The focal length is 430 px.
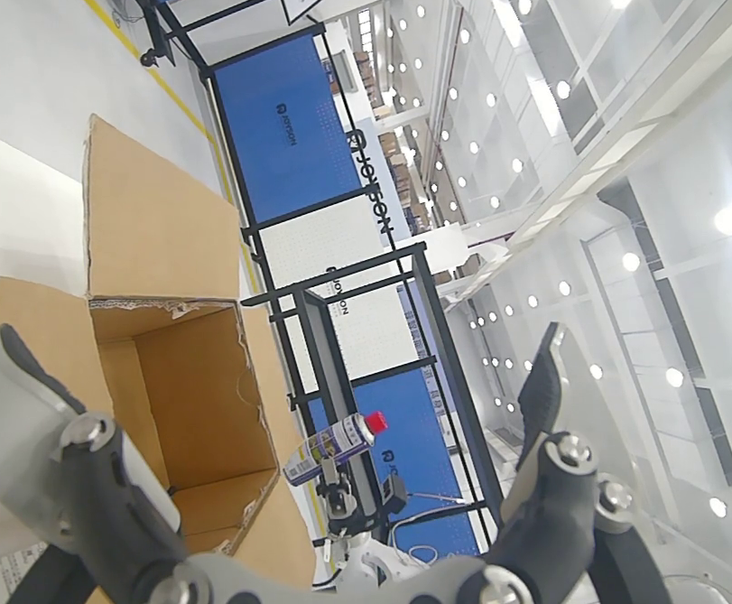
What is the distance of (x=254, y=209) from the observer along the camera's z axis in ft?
11.436

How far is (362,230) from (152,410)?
2.934m

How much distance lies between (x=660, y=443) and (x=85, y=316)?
620.7 cm

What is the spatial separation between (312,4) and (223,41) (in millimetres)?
903

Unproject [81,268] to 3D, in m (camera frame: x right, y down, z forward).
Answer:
(-0.353, -0.042, 0.510)

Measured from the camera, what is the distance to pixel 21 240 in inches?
16.84

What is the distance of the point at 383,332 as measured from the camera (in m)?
3.306

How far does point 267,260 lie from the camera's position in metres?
3.427

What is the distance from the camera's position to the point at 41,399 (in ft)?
0.260

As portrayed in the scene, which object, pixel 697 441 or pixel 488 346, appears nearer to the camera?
pixel 697 441

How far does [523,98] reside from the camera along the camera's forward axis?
5.064 m

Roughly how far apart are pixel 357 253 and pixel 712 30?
340.3 centimetres

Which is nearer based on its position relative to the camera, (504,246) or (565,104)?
(565,104)

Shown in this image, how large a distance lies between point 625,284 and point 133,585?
5880 mm

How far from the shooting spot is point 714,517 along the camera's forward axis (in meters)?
4.690

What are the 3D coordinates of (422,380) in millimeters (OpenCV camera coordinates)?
(422, 586, 3255)

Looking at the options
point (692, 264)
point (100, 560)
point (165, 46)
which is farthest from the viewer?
point (692, 264)

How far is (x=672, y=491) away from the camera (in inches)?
198.22

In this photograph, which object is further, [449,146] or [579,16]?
[449,146]

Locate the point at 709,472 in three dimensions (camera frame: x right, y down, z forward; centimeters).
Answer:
(368.6, 182.2, 463.1)

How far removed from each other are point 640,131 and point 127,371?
5.130 m

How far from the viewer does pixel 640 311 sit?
16.418 ft

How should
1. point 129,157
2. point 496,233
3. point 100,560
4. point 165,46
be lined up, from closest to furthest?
point 100,560, point 129,157, point 165,46, point 496,233
